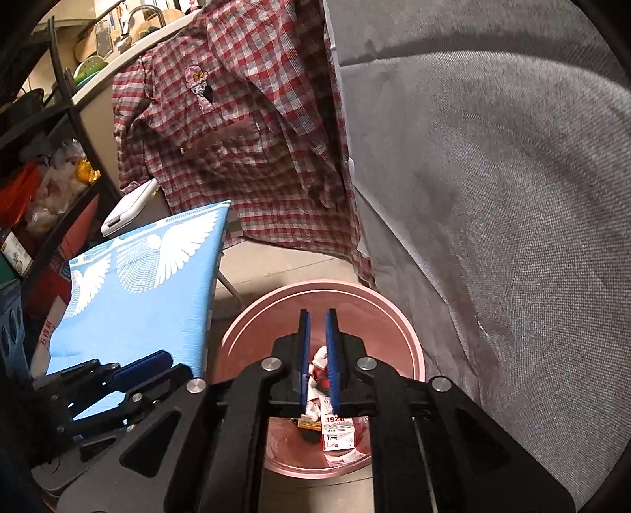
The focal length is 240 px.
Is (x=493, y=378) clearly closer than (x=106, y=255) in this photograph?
Yes

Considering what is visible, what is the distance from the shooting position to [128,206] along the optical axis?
1.849ft

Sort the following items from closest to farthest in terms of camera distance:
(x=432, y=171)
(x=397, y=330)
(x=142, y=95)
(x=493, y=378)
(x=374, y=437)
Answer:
1. (x=374, y=437)
2. (x=493, y=378)
3. (x=432, y=171)
4. (x=397, y=330)
5. (x=142, y=95)

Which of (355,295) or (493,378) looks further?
(355,295)

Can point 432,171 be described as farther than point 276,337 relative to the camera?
No

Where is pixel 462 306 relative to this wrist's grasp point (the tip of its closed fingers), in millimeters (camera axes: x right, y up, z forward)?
(106, 2, 22)

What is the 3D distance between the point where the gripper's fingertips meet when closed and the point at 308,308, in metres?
0.219

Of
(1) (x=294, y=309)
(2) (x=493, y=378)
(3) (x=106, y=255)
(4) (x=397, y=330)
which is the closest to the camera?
(2) (x=493, y=378)

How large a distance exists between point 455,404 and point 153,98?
851mm

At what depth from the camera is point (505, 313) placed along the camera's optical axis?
0.098 meters

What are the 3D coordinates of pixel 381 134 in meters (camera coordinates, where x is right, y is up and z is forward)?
(0.066, 0.124, 0.213)

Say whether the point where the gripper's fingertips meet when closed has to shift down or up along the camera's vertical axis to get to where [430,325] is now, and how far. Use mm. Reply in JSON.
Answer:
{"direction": "down", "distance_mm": 30}

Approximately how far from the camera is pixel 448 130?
0.110m

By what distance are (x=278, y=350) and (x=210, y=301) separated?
0.751 feet

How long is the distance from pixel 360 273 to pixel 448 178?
461 mm

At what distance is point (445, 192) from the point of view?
0.456 ft

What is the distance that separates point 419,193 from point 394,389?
0.518ft

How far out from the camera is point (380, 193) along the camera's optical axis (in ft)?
0.897

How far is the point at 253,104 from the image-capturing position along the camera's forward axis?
0.448 m

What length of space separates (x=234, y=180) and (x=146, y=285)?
447 millimetres

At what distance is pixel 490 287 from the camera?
110 millimetres

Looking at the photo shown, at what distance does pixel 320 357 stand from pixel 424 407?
1.221 ft

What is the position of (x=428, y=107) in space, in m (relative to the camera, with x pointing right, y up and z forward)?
(0.072, 0.097, 0.120)

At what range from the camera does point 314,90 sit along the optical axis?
0.324 m

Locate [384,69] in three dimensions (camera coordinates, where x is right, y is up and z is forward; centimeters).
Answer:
(5.8, 15.9, 15.1)

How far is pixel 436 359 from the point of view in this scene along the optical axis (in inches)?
8.35

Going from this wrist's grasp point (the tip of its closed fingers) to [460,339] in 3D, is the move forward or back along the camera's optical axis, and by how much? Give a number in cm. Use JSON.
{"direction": "forward", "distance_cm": 3.3}
